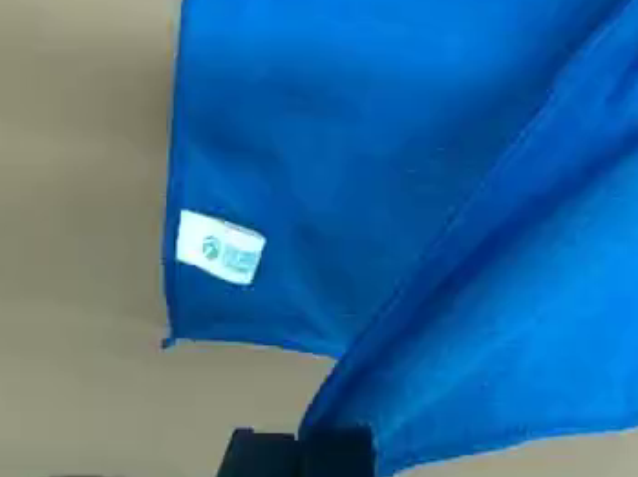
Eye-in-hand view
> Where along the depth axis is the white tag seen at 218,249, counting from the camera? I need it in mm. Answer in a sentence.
It's 284 mm away.
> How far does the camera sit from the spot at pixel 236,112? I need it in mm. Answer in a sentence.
It's 263 mm away.
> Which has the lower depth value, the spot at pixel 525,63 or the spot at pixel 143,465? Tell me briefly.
The spot at pixel 525,63, it seems.
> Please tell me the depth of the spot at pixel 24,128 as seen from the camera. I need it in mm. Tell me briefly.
Depth: 271 mm.
